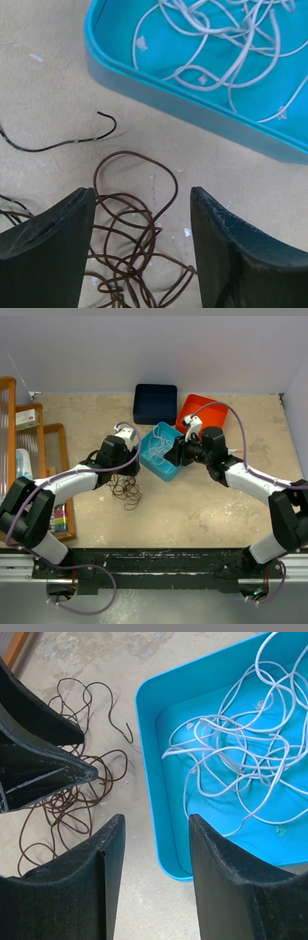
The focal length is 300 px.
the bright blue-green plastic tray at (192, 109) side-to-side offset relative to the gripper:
right: 2.8 cm
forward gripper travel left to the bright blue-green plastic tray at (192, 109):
5.0 cm
